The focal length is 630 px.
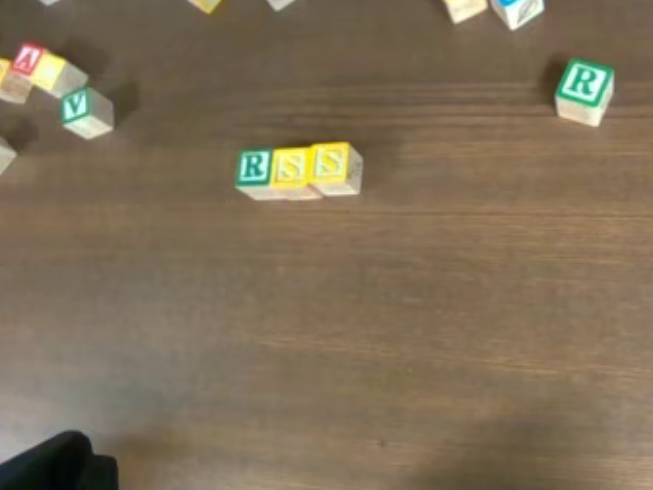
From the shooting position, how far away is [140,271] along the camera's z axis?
1.794 feet

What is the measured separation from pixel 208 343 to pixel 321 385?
101 mm

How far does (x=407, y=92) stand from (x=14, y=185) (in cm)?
38.5

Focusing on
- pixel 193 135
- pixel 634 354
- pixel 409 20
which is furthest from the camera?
pixel 193 135

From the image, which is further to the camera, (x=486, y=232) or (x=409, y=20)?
(x=409, y=20)

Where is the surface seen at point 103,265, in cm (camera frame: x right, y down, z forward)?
(-18.7, 1.7, 56.4)

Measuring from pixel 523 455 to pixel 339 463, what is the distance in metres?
0.13

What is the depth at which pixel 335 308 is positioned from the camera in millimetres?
469

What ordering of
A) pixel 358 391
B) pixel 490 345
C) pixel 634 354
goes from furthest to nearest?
pixel 358 391 > pixel 490 345 > pixel 634 354

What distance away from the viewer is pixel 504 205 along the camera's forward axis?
1.431 ft

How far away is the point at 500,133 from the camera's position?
451 millimetres

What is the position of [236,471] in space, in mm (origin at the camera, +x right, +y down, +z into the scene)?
(-64, 164, 468)

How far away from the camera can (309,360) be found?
0.47 metres

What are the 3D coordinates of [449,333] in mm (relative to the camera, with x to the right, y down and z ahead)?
(86, 61, 430)

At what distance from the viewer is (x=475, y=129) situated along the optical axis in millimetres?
459

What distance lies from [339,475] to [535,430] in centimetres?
13.8

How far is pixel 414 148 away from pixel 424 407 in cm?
19.0

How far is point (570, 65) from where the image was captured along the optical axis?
0.41 m

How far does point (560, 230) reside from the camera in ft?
1.36

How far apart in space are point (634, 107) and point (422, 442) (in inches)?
10.74

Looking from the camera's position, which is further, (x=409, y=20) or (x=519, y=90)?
(x=409, y=20)

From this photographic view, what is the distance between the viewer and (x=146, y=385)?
1.695 ft

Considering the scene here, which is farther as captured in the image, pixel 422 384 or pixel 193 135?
pixel 193 135
